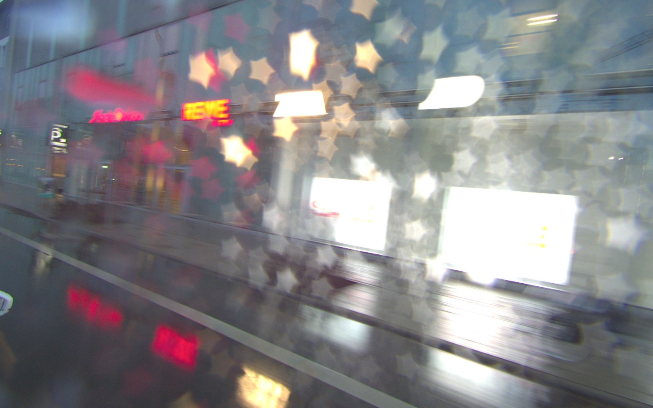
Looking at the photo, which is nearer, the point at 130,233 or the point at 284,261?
the point at 284,261

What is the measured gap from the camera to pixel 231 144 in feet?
45.3

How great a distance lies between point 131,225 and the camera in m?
11.4

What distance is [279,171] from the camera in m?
12.5

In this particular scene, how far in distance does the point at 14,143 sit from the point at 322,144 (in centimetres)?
3383

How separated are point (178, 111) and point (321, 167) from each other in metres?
12.0

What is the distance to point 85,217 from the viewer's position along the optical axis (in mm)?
12170

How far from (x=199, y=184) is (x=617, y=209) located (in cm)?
1437

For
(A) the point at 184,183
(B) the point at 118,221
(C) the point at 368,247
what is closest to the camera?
(C) the point at 368,247

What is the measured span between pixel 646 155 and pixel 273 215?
10.3 m

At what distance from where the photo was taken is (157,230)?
459 inches

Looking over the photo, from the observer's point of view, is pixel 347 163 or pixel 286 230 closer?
pixel 347 163

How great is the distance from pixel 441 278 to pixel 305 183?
6.51 m

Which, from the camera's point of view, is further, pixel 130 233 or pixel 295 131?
pixel 295 131

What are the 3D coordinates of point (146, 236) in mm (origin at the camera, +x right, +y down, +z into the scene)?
(-5383, 668, 9949)

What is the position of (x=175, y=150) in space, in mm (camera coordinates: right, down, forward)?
(-7214, -2838, 15910)

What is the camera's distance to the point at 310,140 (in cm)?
1304

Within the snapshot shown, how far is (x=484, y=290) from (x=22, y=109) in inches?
1435

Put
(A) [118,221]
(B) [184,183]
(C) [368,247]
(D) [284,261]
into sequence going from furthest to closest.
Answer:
(B) [184,183] → (A) [118,221] → (C) [368,247] → (D) [284,261]

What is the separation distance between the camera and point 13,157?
2826 centimetres

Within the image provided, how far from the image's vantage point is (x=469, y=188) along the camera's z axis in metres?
9.74

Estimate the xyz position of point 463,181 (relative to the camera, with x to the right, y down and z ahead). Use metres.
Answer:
(3.57, -0.81, 8.83)

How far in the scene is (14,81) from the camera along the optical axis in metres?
29.5
